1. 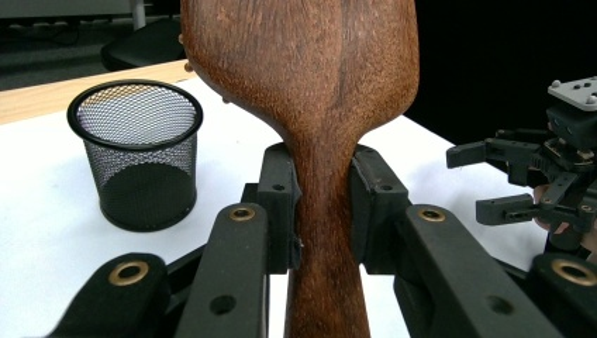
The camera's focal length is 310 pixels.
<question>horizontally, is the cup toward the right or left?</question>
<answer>left</answer>
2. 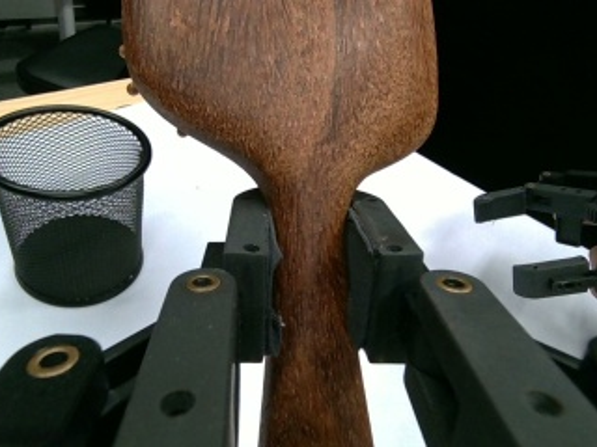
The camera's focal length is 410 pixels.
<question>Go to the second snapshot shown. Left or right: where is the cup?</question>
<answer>left</answer>
